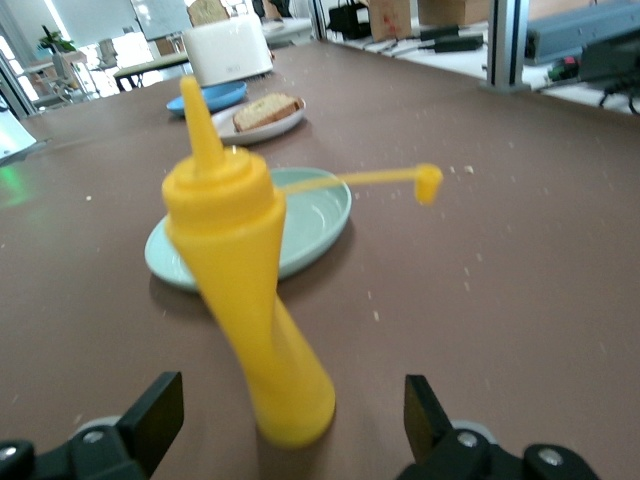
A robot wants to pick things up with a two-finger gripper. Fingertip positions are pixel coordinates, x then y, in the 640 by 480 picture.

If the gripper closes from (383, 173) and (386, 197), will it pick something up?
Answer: Yes

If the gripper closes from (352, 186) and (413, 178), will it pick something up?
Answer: No

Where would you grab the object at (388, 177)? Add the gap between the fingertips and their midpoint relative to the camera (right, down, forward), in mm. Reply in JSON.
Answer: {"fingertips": [[380, 199], [386, 172]], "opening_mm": 63, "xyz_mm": [66, -62, 418]}

